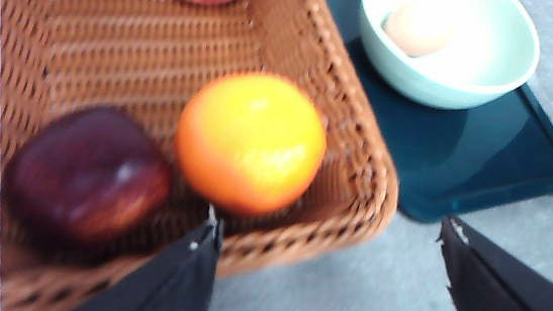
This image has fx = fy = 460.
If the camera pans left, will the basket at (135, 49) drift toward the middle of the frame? Yes
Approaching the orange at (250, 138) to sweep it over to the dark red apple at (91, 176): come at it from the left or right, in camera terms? Right
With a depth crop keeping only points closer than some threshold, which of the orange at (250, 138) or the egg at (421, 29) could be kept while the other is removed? The orange
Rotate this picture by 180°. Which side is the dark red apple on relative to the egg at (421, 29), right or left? Right
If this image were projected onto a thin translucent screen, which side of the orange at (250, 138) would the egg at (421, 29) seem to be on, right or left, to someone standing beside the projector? Right
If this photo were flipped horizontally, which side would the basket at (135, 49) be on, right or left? Right
